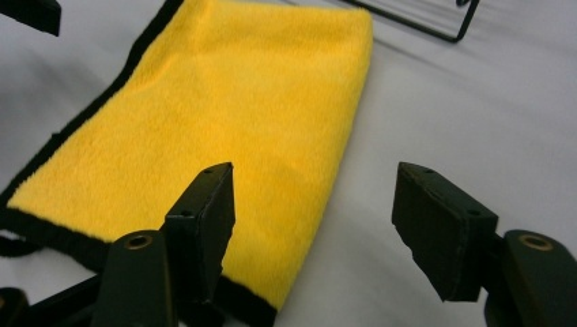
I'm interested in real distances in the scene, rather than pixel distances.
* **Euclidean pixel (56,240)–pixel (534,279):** 7.5 in
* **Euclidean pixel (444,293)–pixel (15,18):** 11.2 in
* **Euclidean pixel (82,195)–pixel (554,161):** 9.7 in
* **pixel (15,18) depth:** 7.8 in
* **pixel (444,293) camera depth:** 2.9 in
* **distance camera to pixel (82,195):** 6.3 in
